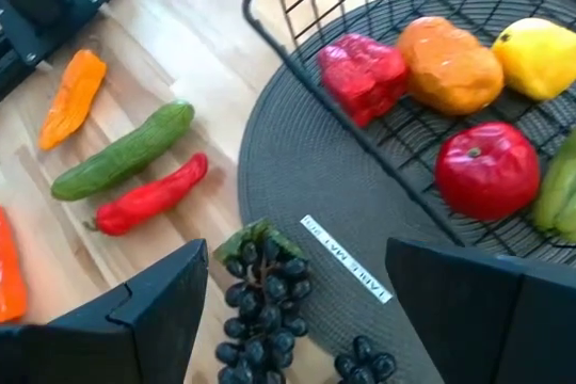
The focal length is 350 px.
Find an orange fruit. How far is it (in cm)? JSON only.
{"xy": [449, 64], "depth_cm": 26.5}
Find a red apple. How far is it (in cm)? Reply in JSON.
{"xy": [486, 169], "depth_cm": 23.0}
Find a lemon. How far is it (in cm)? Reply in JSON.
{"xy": [540, 56], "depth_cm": 25.3}
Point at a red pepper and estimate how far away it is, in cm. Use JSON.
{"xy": [362, 75], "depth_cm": 27.5}
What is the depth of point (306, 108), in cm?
34.5
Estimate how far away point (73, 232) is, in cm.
37.3
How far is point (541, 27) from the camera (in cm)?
25.3
